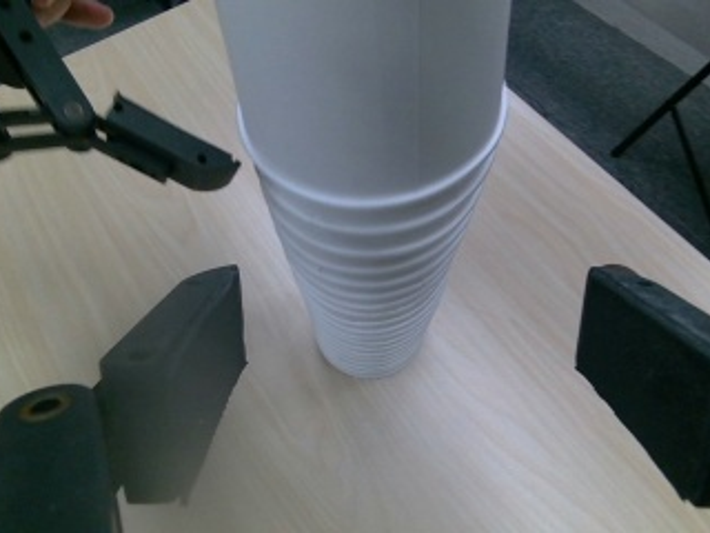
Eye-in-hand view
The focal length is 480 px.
estimated depth of the spot at pixel (163,240) (inches) = 17
the spot at pixel (413,485) ↔ the spot at pixel (569,27) distance (inches) = 62
the spot at pixel (413,485) distance from viewpoint (inches) = 13
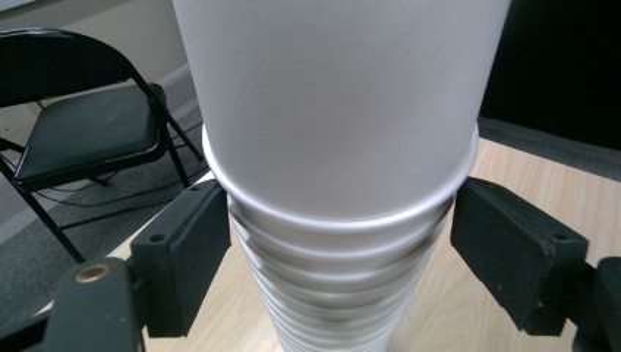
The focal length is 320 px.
estimated depth of the spot at pixel (601,250) (inches) = 13
the spot at pixel (601,250) ↔ the spot at pixel (563,38) distance (inches) = 43
the spot at pixel (125,44) distance from viewpoint (inches) = 54
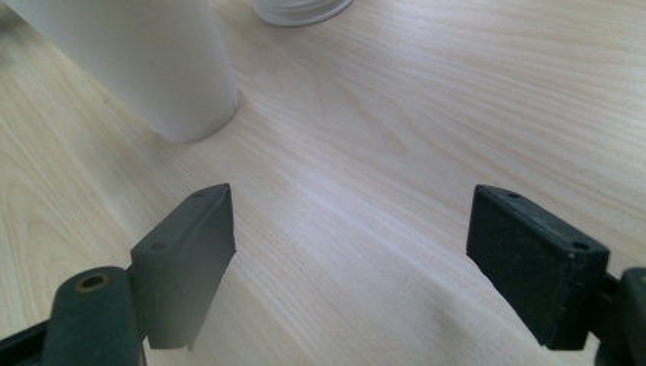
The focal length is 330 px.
estimated depth of the spot at pixel (177,67) (inches) = 6
the spot at pixel (89,234) ↔ the spot at pixel (145,267) distance (inches) = 6
the spot at pixel (89,234) distance from viewpoint (inches) = 7
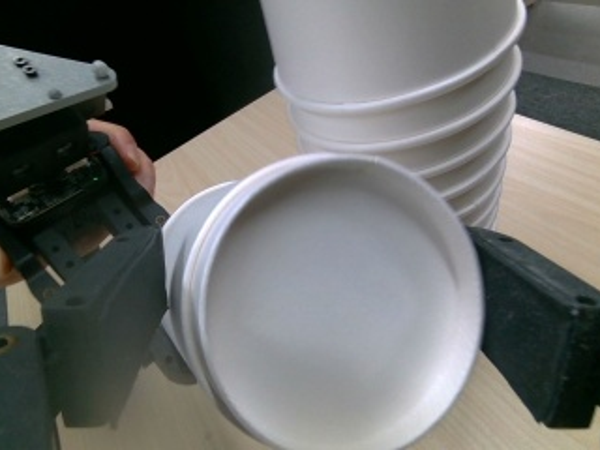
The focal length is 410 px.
estimated depth of the spot at pixel (319,201) (inches) = 4
the spot at pixel (389,353) ↔ the spot at pixel (449,171) distance (inches) = 3
the spot at pixel (389,353) distance from viewpoint (inches) = 4
